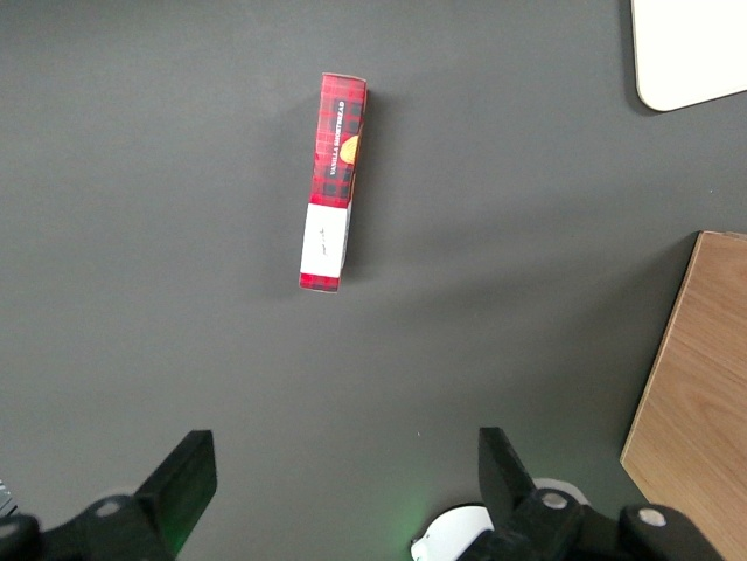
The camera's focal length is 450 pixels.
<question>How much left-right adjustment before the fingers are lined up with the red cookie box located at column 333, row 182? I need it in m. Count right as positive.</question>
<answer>-0.03</answer>
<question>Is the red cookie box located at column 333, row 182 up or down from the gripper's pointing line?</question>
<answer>up</answer>
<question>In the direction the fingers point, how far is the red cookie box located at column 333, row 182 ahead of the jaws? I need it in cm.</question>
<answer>30</answer>
